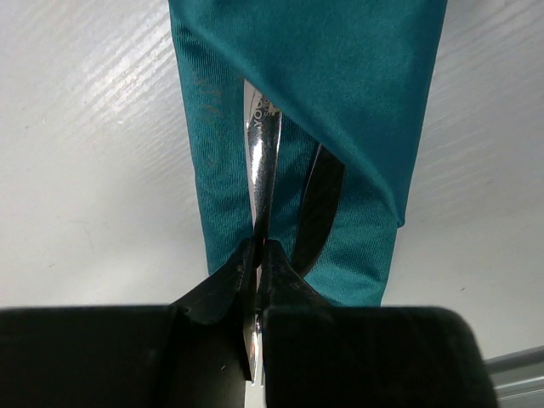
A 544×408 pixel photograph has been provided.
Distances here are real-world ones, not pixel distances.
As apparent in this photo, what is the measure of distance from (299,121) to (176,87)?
0.053m

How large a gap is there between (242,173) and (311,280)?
0.230 ft

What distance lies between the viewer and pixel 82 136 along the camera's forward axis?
0.145 m

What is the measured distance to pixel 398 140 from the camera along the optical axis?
0.123 metres

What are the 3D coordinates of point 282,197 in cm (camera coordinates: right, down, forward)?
(0.4, -0.5, 14.8)

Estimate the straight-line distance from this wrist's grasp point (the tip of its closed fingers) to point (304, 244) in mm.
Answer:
22

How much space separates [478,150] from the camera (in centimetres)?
13.9

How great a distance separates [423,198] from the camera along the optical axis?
0.507 ft

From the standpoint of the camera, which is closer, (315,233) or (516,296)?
(315,233)

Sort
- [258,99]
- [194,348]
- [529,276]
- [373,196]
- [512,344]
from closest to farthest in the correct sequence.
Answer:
[194,348] → [258,99] → [373,196] → [529,276] → [512,344]

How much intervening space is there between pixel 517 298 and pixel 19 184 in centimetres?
27.3

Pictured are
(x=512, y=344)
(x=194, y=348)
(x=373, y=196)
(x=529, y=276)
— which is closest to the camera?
(x=194, y=348)

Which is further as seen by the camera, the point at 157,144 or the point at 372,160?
the point at 157,144

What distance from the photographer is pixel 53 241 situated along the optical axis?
0.182 m

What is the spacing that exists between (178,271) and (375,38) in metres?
0.152

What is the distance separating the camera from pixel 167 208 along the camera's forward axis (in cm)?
16.5

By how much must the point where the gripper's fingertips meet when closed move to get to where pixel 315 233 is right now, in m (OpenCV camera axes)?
(0.025, -0.005, 0.006)

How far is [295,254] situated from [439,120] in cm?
8.5

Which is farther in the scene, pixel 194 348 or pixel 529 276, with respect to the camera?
pixel 529 276

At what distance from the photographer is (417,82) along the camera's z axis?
113mm

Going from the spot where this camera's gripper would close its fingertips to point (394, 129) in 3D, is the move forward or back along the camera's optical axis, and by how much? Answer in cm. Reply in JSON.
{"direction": "back", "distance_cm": 3.0}

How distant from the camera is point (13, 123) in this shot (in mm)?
143

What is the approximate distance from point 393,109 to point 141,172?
0.111 metres

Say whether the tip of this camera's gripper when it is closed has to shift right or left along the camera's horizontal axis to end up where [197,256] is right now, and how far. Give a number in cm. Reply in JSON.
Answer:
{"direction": "left", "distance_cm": 3.6}

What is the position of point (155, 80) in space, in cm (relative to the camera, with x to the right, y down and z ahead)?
(-4.7, -5.0, 13.0)

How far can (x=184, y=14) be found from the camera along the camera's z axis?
0.105m

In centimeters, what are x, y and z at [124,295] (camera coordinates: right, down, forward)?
(-9.3, 5.4, 20.6)
